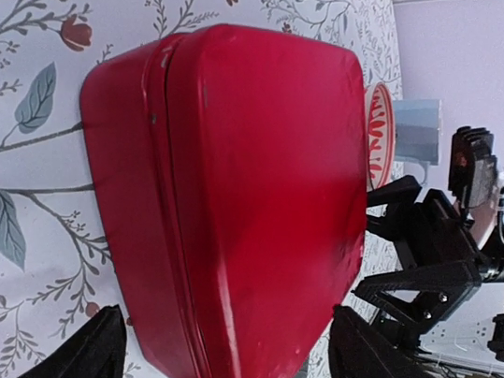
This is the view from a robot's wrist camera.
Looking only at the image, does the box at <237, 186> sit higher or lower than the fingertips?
higher
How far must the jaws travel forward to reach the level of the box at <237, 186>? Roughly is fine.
3 cm
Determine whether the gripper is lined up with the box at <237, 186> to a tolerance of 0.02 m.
no
